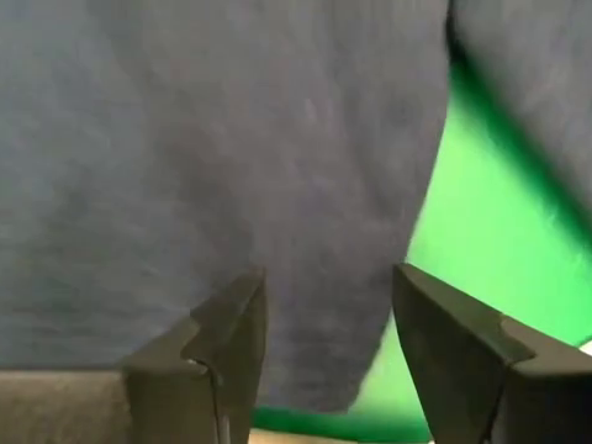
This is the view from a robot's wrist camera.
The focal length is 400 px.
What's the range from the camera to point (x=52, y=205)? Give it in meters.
The camera is 0.119 m from point (x=52, y=205).

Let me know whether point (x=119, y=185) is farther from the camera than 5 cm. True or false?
true

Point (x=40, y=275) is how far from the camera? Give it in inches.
It's roughly 4.7 in from the lens.

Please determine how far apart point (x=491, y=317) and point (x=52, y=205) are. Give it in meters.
Somewhere around 0.121 m.

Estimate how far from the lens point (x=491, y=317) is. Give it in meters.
I'd say 0.073 m.

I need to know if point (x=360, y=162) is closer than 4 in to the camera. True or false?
false

